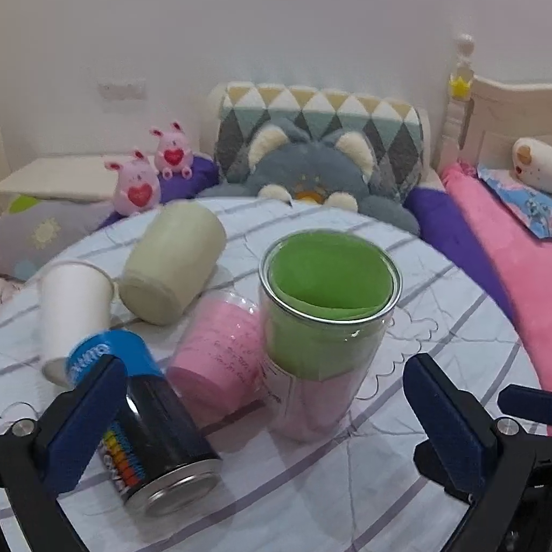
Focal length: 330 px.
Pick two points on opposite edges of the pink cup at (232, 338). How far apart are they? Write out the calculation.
Physical size ≈ 7.6 cm
Edge pixels: (201, 404), (250, 301)
Apparent size = sqrt((250 - 201)^2 + (404 - 301)^2) = 114 px
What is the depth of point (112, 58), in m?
1.089
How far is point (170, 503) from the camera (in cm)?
13.9
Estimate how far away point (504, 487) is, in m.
0.041
